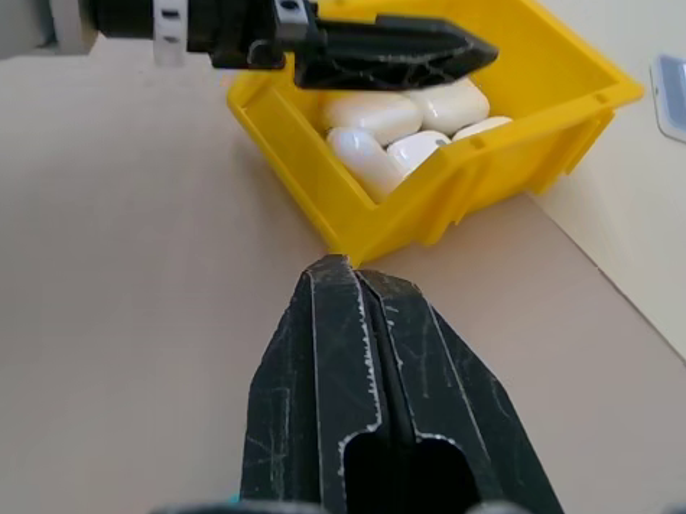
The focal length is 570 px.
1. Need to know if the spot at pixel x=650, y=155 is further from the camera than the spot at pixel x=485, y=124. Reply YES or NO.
YES.
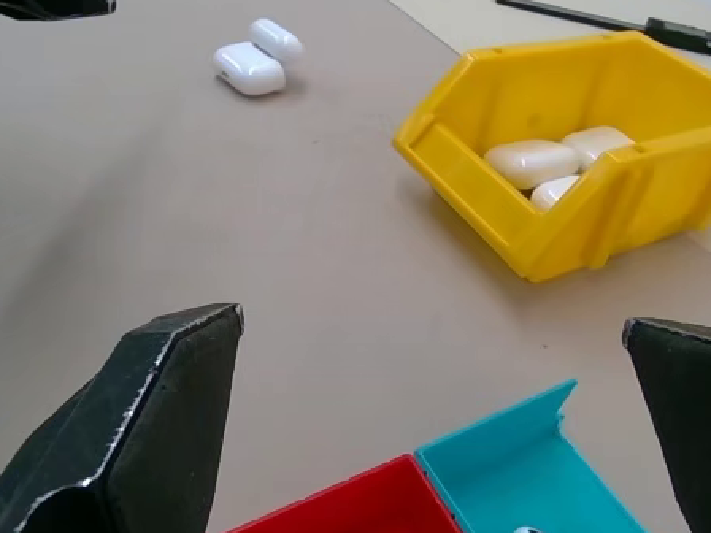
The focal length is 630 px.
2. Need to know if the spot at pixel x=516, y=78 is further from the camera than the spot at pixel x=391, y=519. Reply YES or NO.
YES.
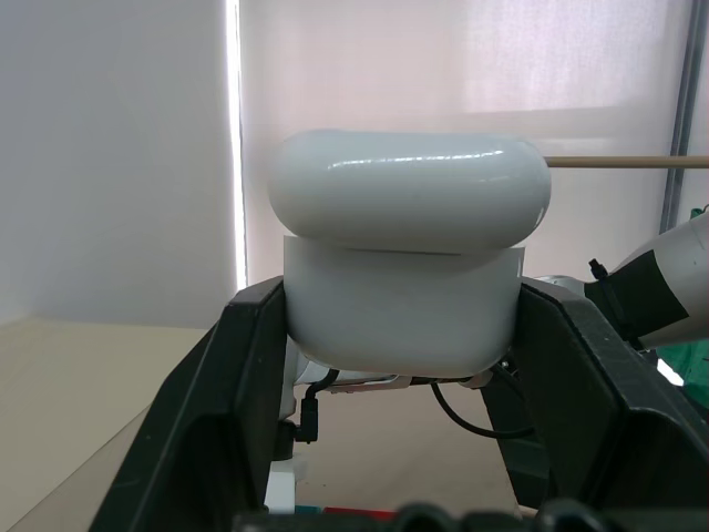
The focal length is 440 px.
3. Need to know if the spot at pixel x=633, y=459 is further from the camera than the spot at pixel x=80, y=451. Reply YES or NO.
NO.
